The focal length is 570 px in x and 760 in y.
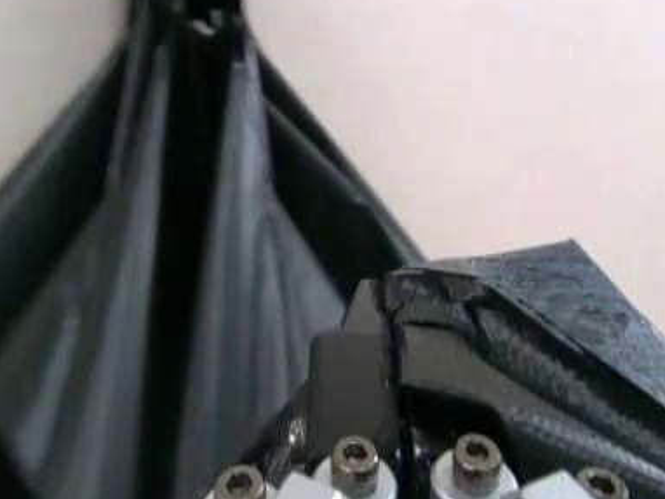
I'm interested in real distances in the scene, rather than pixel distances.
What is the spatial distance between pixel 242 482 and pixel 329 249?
18.9 centimetres

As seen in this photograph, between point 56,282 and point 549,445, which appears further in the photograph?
point 56,282

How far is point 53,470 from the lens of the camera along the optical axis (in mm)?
168

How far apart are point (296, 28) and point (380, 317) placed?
0.763 ft

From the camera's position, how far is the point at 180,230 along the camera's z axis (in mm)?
226

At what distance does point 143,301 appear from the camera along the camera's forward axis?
7.86 inches

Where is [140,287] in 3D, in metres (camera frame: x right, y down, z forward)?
(-0.068, 0.010, 0.201)

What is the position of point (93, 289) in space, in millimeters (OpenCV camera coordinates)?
(-84, 11, 198)

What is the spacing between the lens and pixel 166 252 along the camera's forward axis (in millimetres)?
216

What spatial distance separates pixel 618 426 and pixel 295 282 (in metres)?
0.162

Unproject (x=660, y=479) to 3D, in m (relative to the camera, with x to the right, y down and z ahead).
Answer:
(0.062, 0.033, 0.104)

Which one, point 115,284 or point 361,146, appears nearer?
point 115,284

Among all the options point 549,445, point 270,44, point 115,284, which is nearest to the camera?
point 549,445

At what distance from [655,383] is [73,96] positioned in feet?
0.740

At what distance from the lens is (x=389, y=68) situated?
0.388 meters

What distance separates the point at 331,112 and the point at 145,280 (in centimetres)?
18.2

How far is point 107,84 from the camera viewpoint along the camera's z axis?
0.800 ft

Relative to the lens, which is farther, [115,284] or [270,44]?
[270,44]

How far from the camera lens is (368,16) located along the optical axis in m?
0.373

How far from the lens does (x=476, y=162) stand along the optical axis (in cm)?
45.7

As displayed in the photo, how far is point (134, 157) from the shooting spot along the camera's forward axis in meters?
0.221

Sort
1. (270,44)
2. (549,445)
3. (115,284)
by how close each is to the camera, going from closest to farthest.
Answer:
(549,445)
(115,284)
(270,44)

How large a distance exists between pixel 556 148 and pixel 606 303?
43.3 cm
